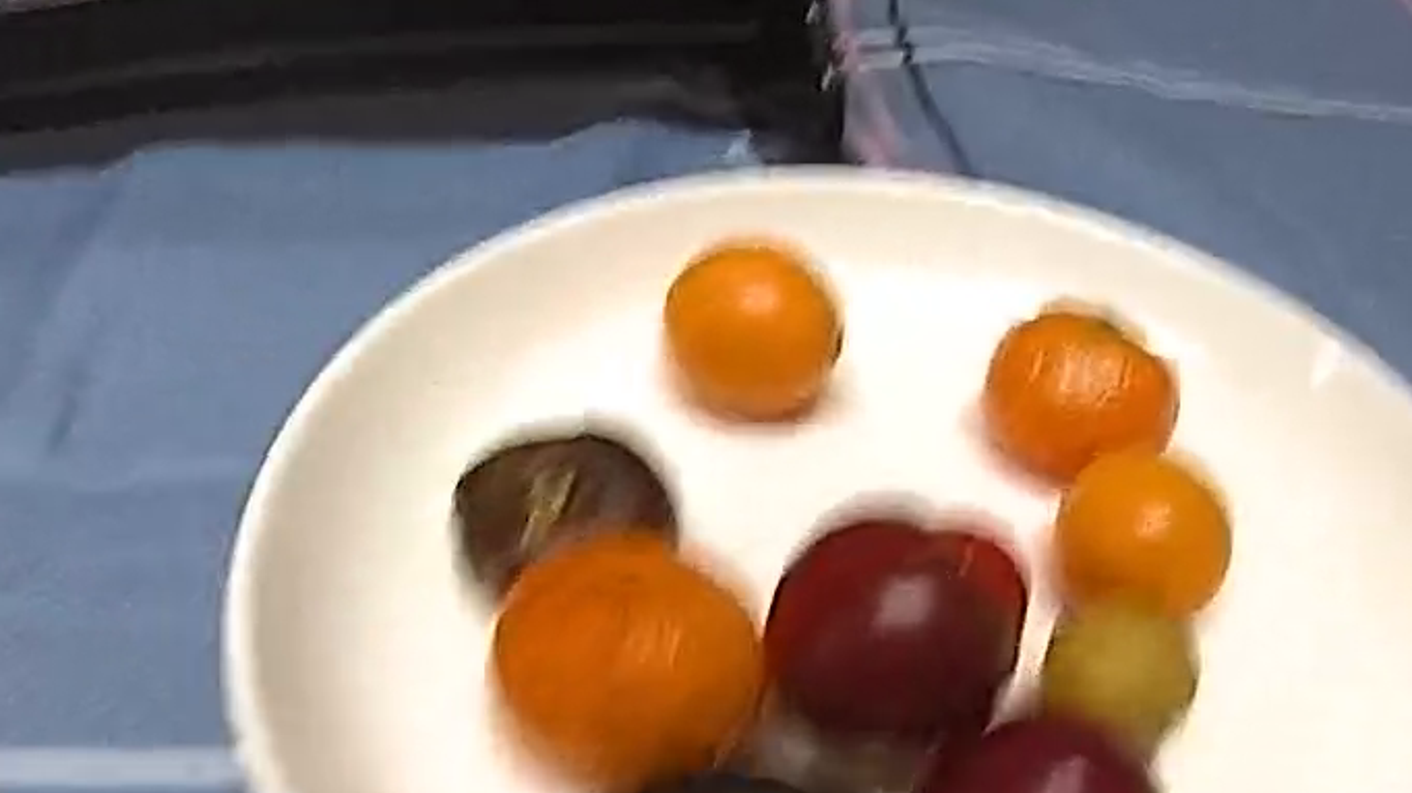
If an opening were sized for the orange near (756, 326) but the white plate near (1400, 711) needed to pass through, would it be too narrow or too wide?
too narrow
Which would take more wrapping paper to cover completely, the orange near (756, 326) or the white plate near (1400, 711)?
the white plate
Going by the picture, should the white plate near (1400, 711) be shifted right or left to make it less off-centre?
left
